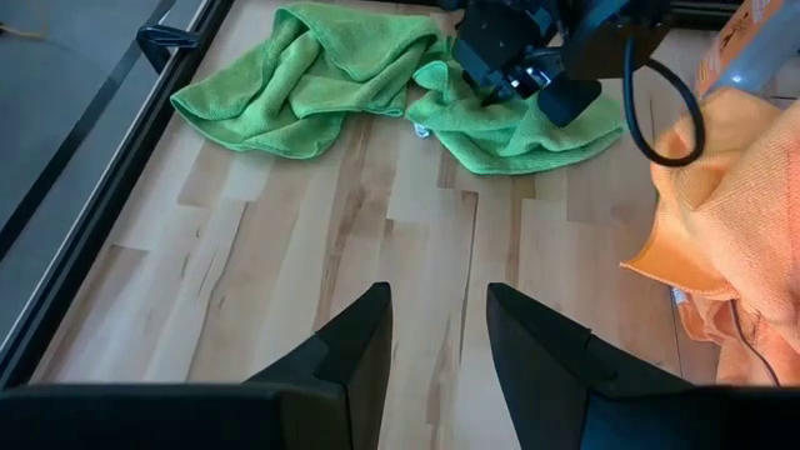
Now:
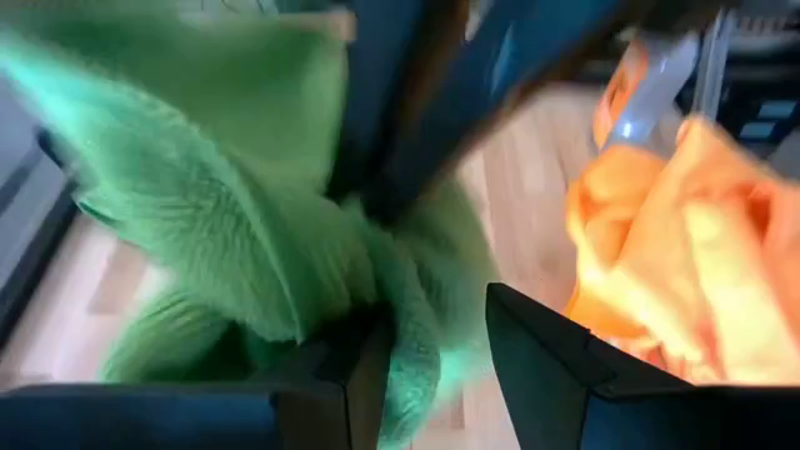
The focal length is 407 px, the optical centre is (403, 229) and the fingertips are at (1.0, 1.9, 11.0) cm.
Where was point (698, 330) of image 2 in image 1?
[784, 289]
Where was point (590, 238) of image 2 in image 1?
[675, 184]
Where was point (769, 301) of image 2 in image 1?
out of view
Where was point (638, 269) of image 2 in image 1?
[727, 217]
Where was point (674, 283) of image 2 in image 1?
[769, 234]
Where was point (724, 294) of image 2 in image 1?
out of view
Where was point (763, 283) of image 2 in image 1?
out of view
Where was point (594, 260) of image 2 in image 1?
[676, 206]
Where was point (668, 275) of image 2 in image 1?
[762, 226]
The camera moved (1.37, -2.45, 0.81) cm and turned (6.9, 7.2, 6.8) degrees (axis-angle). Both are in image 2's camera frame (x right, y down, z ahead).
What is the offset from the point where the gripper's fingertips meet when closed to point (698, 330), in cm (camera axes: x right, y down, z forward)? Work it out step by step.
Same point in image 1: (784, 289)
Lens distortion: small
With the camera's turn undone = (784, 289) rotated by (-6.9, -7.2, -6.8) degrees = (710, 292)
Shift in y = 292 − 330 = -38 px
Pixels from centre = 292 − 229 = 63 px
Depth = (focal length × move down − pixels from centre × move ahead) / shift = (407 × (-2.45) − 63 × 0.81) / (-38) = (-997.15 − 51.03) / (-38) = -1048.18 / (-38) = 27.6 cm
Right of the camera ≈ 20.3 cm
Down from the camera ≈ 7.0 cm
From the fingertips = (right, down, depth) − fingertips = (20.3, 7.0, 27.6) − (1.0, 1.9, 11.0) = (19.3, 5.1, 16.6) cm
Would closing now pinch that exact spot? no
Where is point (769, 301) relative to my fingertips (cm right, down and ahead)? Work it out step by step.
Same point in image 1: out of view, so can't triangulate
Depth by eye ≈ 22.9 cm
Right of the camera ≈ 20.9 cm
Down from the camera ≈ 4.1 cm
From the fingertips = (right, down, depth) − fingertips = (20.9, 4.1, 22.9) − (1.0, 1.9, 11.0) = (19.9, 2.2, 11.9) cm
Would closing now pinch that exact spot? no
